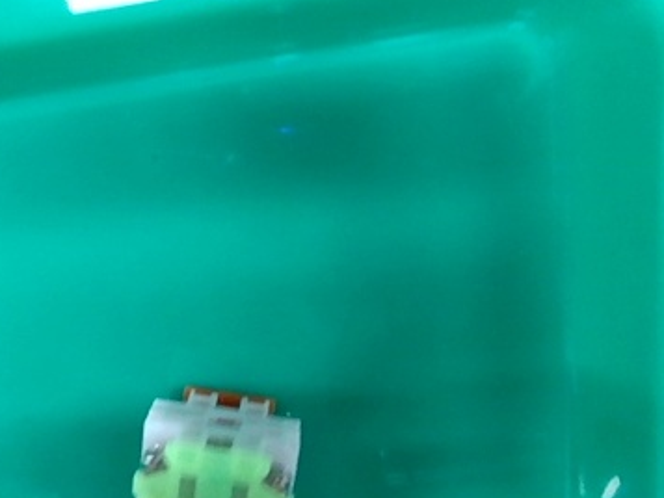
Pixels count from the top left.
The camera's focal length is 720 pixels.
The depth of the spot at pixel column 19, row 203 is 16.8 centimetres.
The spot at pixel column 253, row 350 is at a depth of 18.1 centimetres.
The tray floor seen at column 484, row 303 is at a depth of 18.0 centimetres.
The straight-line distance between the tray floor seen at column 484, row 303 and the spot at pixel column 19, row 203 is 11.5 centimetres.
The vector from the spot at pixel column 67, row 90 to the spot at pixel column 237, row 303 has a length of 6.4 centimetres.
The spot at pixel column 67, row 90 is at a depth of 16.1 centimetres.
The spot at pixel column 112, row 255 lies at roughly 17.2 centimetres from the camera.
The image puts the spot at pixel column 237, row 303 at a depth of 17.7 centimetres.
